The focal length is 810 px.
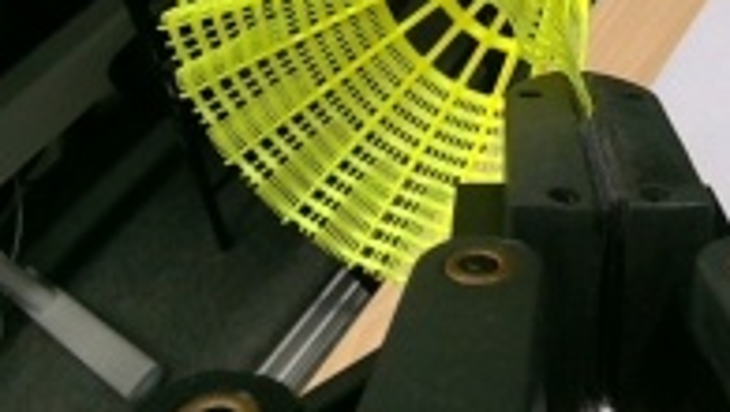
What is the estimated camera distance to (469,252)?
78 mm

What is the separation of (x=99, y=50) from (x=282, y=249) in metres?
0.512

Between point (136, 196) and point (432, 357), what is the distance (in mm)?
1824

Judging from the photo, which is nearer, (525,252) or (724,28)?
(525,252)

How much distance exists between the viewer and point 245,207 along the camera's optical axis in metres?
1.637

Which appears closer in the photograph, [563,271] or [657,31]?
[563,271]

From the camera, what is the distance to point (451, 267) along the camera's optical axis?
0.077 m

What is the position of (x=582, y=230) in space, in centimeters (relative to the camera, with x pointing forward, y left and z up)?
(8.1, -2.2, -0.3)

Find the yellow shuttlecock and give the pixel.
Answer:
(383, 65)

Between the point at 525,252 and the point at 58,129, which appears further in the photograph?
the point at 58,129

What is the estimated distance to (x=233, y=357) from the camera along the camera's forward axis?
1.396 meters

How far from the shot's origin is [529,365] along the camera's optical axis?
0.204 feet

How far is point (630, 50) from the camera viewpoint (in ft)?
1.718

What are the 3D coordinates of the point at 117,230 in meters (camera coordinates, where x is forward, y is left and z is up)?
(1.769, 0.487, -0.044)

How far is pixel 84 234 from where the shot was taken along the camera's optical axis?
1811 millimetres

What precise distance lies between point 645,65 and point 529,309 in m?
0.480

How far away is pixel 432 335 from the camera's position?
0.067 meters
